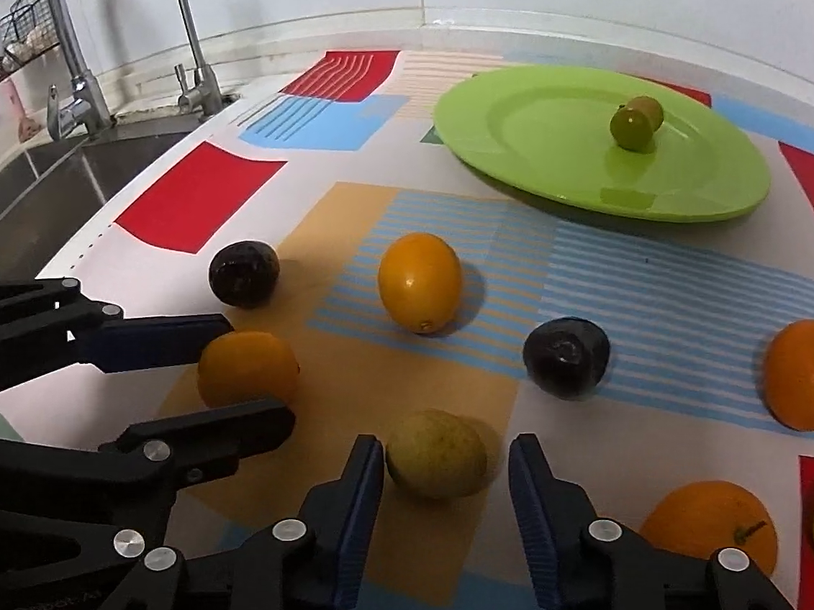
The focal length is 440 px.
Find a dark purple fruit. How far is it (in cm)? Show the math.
Pixel: (568, 350)
Opposite edges: (528, 336), (603, 374)
Size in pixels = √((603 − 528)² + (374 − 336)²) = 84 px
True size ≈ 2.7 cm
Depth = focal length × true size ÷ size in pixels = 440 × 2.7 ÷ 84 = 14.1 cm
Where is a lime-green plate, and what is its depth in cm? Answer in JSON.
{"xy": [529, 126], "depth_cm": 27.0}
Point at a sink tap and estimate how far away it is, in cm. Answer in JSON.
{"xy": [205, 94], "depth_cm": 37.5}
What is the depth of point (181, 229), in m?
0.225
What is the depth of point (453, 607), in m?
0.105
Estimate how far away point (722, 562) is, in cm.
6.3
